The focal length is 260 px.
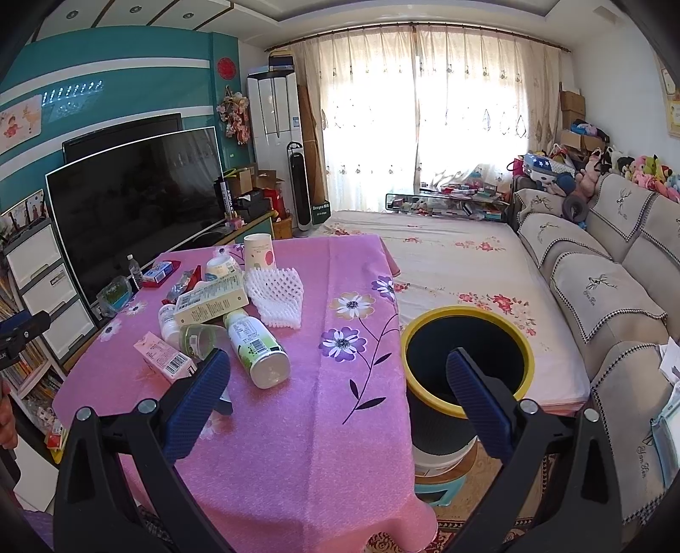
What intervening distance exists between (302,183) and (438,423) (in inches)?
100.11

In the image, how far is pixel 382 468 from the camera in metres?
0.200

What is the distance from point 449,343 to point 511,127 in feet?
9.166

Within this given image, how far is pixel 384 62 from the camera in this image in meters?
2.075

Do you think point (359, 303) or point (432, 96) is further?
point (432, 96)

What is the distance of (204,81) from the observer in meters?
1.748

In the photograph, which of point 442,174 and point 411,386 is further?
point 442,174

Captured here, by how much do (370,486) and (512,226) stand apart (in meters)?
2.636

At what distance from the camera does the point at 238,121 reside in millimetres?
2089

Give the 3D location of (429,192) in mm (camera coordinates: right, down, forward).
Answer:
(995, -923, 2589)

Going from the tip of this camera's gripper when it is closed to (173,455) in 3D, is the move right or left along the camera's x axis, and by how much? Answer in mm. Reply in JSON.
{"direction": "left", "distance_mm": 50}

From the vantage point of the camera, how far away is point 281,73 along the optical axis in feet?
6.760

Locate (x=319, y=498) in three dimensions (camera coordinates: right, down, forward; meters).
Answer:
(-0.017, 0.202, 0.176)

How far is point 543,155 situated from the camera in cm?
180.4

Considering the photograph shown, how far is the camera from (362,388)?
28.8 centimetres

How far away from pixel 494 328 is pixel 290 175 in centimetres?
246.0

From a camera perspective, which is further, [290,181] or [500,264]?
[290,181]

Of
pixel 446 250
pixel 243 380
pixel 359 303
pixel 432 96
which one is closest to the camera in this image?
pixel 243 380

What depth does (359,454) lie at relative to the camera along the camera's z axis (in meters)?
0.215

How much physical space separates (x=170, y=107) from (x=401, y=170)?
8.072ft

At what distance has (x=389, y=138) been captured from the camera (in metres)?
2.556

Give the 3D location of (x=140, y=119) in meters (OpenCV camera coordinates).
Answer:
(-1.409, -1.135, 1.196)

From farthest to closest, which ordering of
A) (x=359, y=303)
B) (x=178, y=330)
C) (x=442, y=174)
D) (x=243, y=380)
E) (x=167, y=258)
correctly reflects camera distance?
1. (x=442, y=174)
2. (x=167, y=258)
3. (x=359, y=303)
4. (x=178, y=330)
5. (x=243, y=380)

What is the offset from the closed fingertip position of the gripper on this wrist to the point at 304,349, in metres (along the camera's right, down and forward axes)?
(-0.048, 0.062, 0.222)

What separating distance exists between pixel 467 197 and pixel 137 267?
2810 millimetres

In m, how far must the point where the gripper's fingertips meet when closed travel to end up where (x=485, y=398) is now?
0.076

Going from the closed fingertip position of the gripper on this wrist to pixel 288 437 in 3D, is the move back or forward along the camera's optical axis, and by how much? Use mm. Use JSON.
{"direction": "forward", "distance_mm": 107}
